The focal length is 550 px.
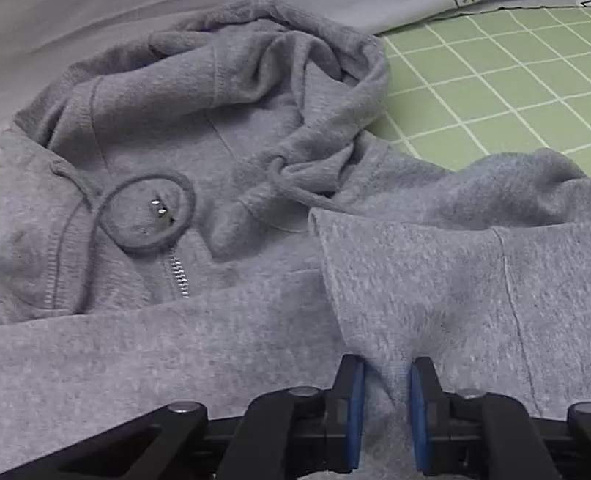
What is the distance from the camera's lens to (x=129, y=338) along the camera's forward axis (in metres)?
0.23

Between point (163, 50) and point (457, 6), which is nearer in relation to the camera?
point (163, 50)

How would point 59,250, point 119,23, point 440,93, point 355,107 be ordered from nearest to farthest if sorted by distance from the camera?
point 59,250
point 355,107
point 440,93
point 119,23

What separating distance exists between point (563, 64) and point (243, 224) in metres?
0.27

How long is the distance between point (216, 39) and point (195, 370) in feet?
0.71

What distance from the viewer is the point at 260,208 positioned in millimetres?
255

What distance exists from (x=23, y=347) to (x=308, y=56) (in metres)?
0.24

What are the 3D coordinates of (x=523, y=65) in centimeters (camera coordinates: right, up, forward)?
(16.1, 12.7, 35.6)

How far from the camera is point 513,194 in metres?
0.23

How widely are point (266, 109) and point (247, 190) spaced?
106mm

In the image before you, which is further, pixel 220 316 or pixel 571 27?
pixel 571 27

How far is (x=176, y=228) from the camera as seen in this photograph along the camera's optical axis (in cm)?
26.2

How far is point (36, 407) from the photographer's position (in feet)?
0.72

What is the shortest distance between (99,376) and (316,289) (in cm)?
10.3

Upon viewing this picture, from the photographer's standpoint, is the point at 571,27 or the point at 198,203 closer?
the point at 198,203

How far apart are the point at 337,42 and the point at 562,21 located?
0.21 meters

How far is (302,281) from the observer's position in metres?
0.21

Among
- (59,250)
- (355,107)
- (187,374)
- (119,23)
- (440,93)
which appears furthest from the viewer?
(119,23)

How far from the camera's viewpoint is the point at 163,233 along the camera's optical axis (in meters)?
0.26

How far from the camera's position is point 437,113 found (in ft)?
1.08

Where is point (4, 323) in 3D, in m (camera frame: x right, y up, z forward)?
(-0.154, -0.043, 0.256)

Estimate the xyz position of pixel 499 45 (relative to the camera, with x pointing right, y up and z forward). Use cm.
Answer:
(15.1, 14.9, 37.6)

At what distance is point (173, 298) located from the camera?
0.25 m
